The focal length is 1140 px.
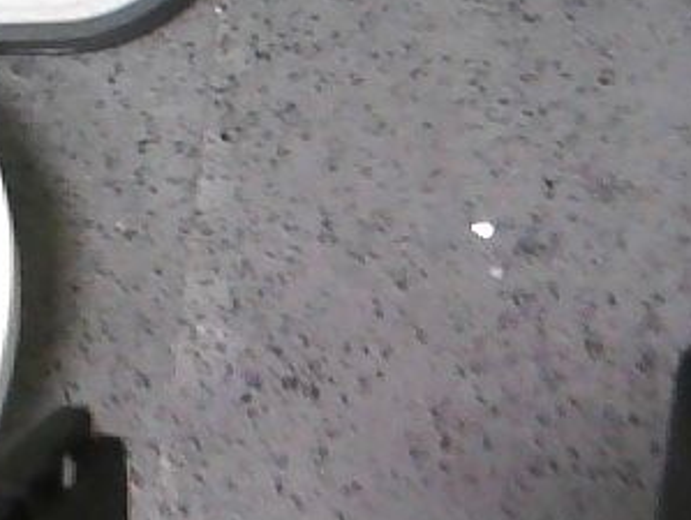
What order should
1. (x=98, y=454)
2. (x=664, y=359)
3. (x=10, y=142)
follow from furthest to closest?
(x=10, y=142)
(x=664, y=359)
(x=98, y=454)

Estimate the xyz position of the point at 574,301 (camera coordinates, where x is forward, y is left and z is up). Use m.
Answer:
(0.254, -0.051, -0.009)

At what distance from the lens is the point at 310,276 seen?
27.0 centimetres

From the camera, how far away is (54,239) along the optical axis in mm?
289

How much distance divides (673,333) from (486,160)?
5.9 cm

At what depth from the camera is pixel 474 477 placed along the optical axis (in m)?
0.246

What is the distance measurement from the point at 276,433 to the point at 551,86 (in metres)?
0.105

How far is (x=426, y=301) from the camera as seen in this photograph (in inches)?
10.32

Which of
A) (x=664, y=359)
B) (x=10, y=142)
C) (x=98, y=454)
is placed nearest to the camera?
(x=98, y=454)

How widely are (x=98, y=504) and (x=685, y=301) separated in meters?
0.172

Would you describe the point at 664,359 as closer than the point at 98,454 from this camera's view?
No

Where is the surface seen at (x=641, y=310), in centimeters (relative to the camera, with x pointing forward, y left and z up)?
(25.0, -6.5, -1.1)

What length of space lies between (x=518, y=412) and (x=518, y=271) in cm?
3.2

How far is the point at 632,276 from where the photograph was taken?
253mm

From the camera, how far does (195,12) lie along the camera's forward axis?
0.999 feet

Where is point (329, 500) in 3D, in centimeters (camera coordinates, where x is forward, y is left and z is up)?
(25.2, 0.3, -5.2)

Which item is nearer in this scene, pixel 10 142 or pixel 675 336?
pixel 675 336

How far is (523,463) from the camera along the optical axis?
24.5 cm

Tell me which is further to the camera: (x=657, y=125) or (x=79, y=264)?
(x=79, y=264)

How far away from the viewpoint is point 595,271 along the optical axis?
0.256 meters

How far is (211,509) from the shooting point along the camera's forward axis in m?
0.257

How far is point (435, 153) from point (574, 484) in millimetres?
84
